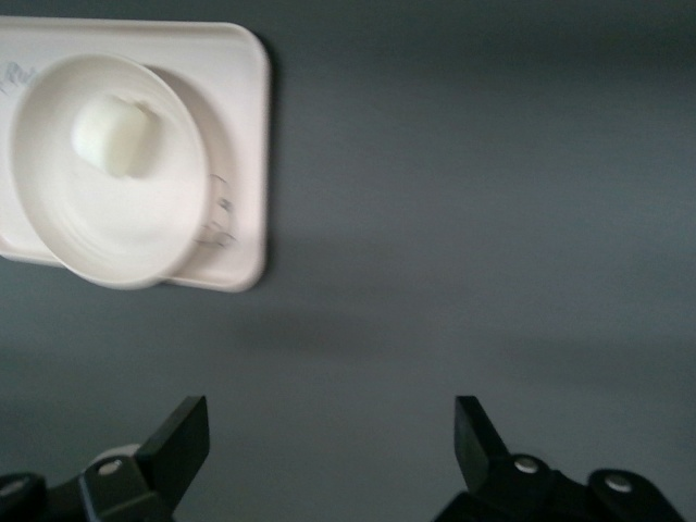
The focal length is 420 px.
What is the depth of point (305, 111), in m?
0.342
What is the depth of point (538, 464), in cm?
10.3
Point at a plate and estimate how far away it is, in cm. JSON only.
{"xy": [124, 231], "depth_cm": 39.4}
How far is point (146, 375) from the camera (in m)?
0.433
